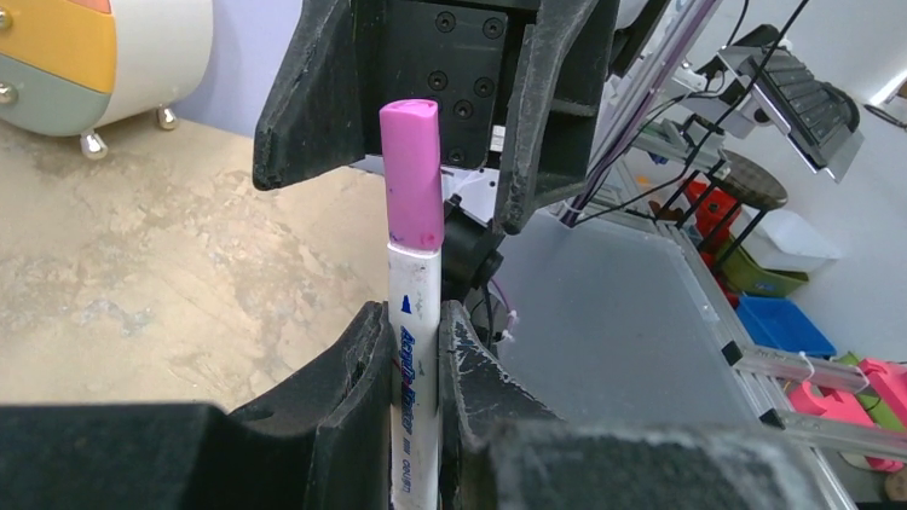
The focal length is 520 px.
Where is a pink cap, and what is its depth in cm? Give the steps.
Position in the image: (410, 144)
Edges: (408, 101), (416, 249)
Span in pixels = √((416 − 408)² + (249 − 101)²) = 148 px
Physical span ≈ 3.1 cm
Distance from the camera = focal length × physical span ÷ span in pixels = 520 × 3.1 ÷ 148 = 10.9 cm
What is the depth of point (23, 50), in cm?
52.2
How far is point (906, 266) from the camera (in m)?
2.22
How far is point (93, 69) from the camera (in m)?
0.52
